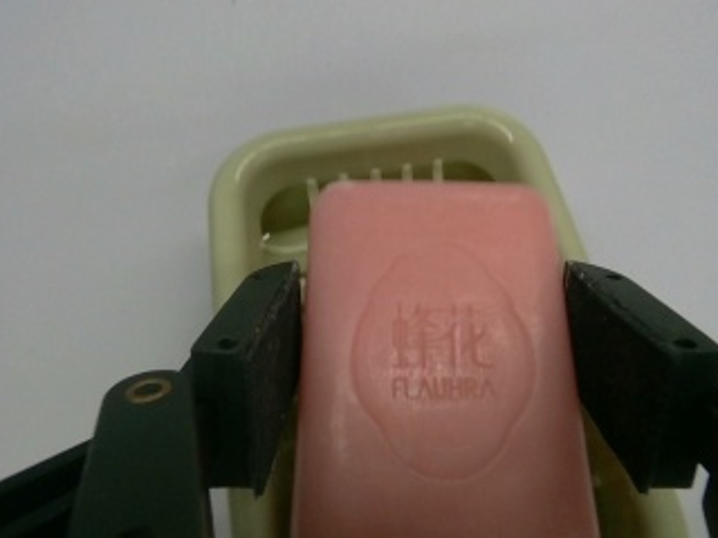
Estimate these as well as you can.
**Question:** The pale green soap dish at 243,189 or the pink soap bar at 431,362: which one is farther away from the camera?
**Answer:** The pale green soap dish.

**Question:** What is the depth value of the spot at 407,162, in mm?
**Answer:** 131 millimeters.

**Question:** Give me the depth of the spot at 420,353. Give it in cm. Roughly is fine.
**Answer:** 7 centimeters.

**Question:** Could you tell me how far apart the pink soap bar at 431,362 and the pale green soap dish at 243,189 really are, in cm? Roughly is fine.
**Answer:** 7 centimeters.

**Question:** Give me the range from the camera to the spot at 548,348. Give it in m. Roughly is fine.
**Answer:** 0.07 meters.

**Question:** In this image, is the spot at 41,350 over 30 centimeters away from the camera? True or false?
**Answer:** False.

